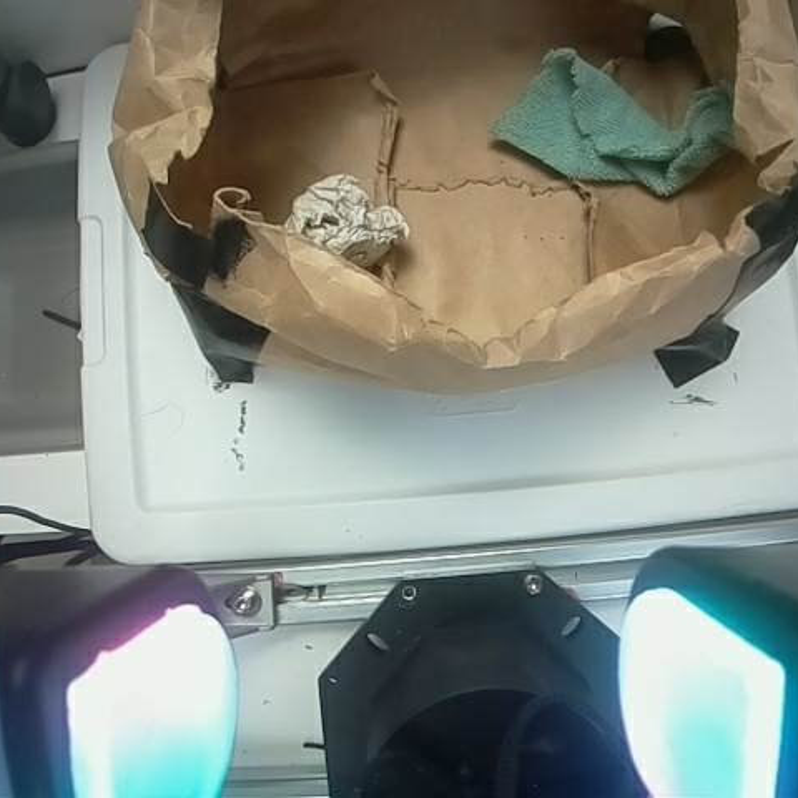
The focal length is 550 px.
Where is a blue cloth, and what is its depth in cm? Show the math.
Location: (609, 125)
Opposite edges: (519, 101), (724, 151)
Size in the image = √((724 − 519)² + (151 − 101)²) = 211 px
Real size ≈ 10.2 cm
Depth = focal length × real size / size in the image = 550 × 10.2 / 211 = 26.6 cm
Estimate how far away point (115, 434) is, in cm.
28.5
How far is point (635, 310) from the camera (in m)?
0.16
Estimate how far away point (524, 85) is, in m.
0.29
